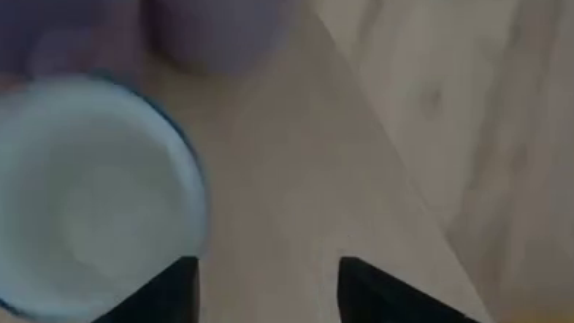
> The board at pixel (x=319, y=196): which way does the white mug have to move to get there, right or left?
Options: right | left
right
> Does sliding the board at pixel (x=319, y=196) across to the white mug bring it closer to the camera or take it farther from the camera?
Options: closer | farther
closer
